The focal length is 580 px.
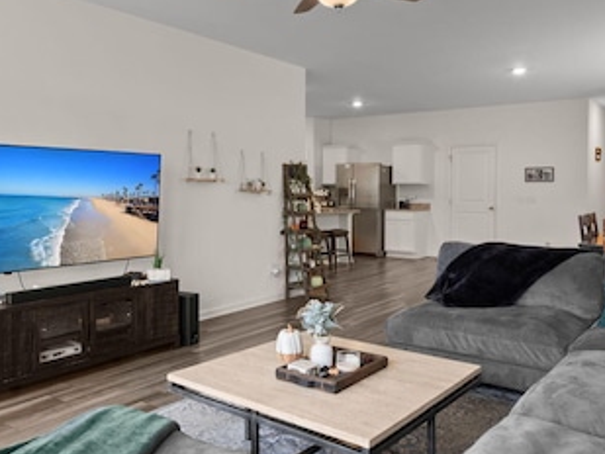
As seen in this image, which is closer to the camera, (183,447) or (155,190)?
(183,447)

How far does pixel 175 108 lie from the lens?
196 inches

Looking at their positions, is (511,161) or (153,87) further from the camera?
(511,161)

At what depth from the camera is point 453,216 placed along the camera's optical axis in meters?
10.1

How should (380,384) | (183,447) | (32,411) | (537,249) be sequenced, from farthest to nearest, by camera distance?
(537,249)
(32,411)
(380,384)
(183,447)

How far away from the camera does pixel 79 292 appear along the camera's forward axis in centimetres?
384

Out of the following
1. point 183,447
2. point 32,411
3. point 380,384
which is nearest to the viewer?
point 183,447

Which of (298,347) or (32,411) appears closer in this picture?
(298,347)

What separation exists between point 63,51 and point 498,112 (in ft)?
24.1

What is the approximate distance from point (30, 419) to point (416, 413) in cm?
212

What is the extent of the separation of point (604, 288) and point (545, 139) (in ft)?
19.4

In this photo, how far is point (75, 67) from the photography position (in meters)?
4.17

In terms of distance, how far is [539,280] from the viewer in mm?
3949

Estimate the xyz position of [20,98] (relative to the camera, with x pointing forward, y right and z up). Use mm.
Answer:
(3840, -1929, 878)

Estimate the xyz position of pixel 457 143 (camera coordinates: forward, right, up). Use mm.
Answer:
(9937, 2611, 1426)

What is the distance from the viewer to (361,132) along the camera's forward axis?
10891 mm

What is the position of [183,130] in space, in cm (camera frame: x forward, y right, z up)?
(506, -106, 86)

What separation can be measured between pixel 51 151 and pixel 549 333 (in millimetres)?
3339

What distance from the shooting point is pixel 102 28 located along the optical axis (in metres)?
4.34

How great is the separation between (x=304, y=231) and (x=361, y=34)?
91.2 inches

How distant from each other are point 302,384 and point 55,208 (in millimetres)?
2414

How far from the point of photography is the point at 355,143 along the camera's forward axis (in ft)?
35.9

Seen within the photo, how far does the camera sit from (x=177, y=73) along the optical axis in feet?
16.3
